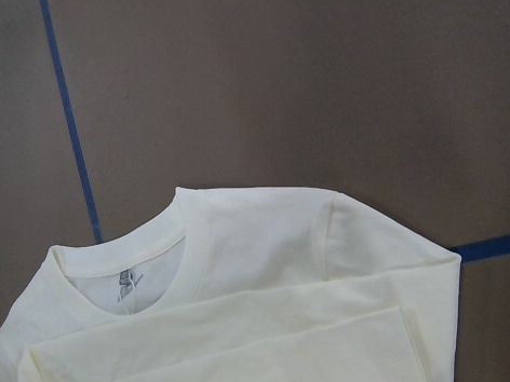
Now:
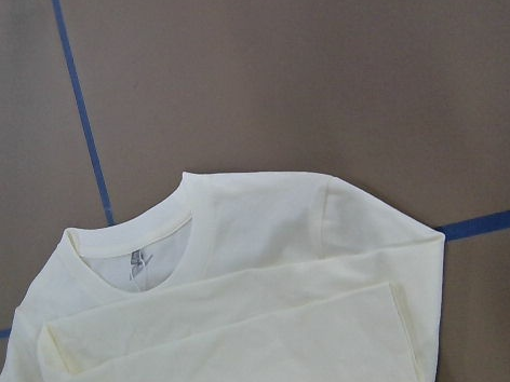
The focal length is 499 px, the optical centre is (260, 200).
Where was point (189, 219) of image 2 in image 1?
[183, 237]
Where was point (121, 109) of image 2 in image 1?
[112, 120]
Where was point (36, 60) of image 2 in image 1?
[24, 70]
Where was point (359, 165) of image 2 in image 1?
[366, 180]
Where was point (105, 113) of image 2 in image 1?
[95, 125]
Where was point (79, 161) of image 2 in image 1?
[67, 175]
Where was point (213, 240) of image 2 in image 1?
[208, 259]
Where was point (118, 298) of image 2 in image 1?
[105, 321]
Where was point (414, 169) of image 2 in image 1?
[426, 185]
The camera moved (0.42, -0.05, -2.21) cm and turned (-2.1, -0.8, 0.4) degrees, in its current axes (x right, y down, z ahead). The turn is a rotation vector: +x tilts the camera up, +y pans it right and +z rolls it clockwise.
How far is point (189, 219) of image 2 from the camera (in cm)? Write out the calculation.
In image 1: (183, 237)
Lens distortion: small
Corrected for the turn = (183, 237) rotated by (2.1, 0.8, -0.4) degrees = (190, 219)
Shift in x = 190 - 189 = 1 px, too small to triangulate
Estimated depth ≈ 38.4 cm
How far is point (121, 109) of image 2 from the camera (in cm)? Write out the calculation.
In image 1: (112, 120)
Lens distortion: small
Corrected for the turn = (112, 120) rotated by (2.1, 0.8, -0.4) degrees = (118, 103)
Shift in y = 103 - 109 = -6 px, too small to triangulate
Estimated depth ≈ 41.2 cm
